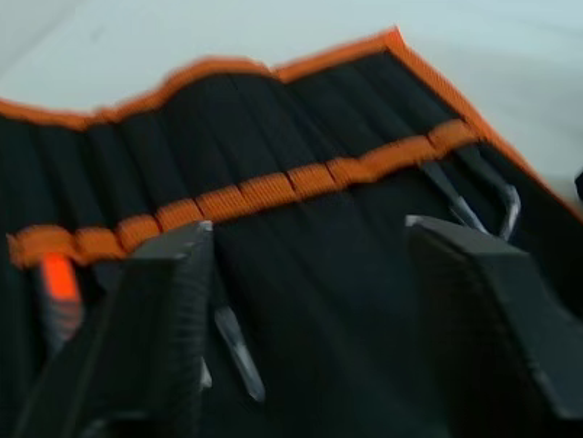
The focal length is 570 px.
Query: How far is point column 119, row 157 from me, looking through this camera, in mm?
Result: Looks like 199 mm.
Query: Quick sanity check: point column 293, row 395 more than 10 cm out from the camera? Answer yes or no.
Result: Yes.
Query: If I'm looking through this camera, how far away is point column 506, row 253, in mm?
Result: The depth is 76 mm.
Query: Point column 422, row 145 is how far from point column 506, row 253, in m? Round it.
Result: Best guess: 0.14 m.
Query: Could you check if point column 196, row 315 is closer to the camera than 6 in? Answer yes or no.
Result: Yes.
